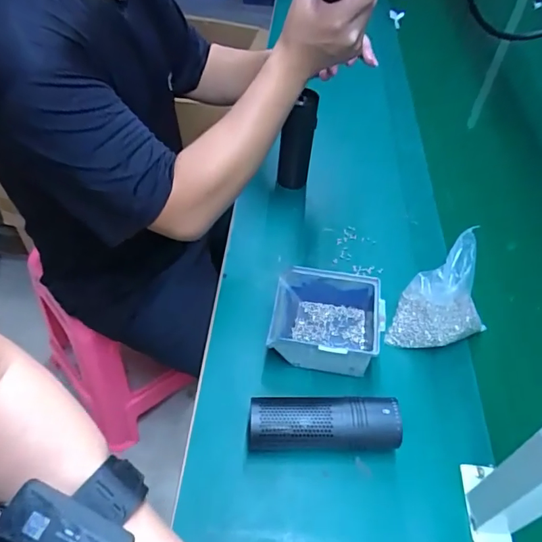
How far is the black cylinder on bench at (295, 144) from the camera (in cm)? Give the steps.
Edges: (306, 88), (288, 189)
Physical size ≈ 16.9 cm
Size in pixels = √((306 − 288)² + (189 − 88)²) = 103 px
Focal length ≈ 470 px
Depth = focal length × physical size ÷ size in pixels = 470 × 16.9 ÷ 103 = 77.1 cm
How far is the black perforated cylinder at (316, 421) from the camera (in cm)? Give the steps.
Edges: (248, 424), (401, 424)
Physical size ≈ 17.0 cm
Size in pixels = 401 − 248 = 153 px
Depth = focal length × physical size ÷ size in pixels = 470 × 17.0 ÷ 153 = 52.2 cm
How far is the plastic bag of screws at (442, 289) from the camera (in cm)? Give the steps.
Edges: (465, 230), (464, 338)
Physical size ≈ 13.9 cm
Size in pixels = √((465 − 464)² + (338 − 230)²) = 108 px
Depth = focal length × physical size ÷ size in pixels = 470 × 13.9 ÷ 108 = 60.5 cm
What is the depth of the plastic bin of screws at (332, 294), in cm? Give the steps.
Edges: (270, 321), (379, 321)
Physical size ≈ 14.0 cm
Size in pixels = 379 − 270 = 109 px
Depth = focal length × physical size ÷ size in pixels = 470 × 14.0 ÷ 109 = 60.4 cm
